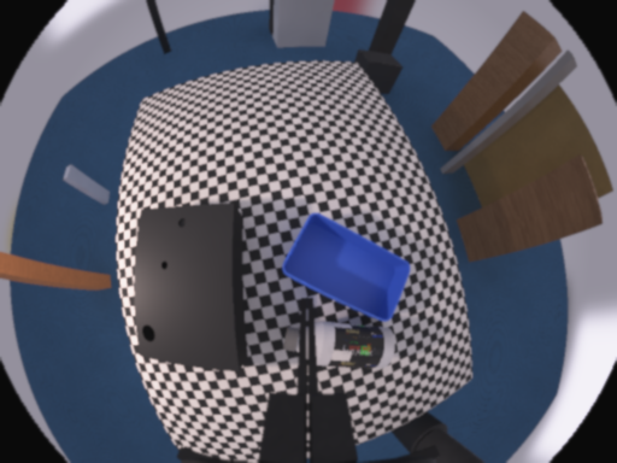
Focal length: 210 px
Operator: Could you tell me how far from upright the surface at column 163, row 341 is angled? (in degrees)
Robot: around 90°
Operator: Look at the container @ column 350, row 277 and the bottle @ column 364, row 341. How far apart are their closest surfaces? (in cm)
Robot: around 0.9 cm
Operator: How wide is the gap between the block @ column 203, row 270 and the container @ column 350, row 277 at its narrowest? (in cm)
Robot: around 5.5 cm
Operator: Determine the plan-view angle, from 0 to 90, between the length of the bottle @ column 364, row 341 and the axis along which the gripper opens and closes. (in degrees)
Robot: around 11°
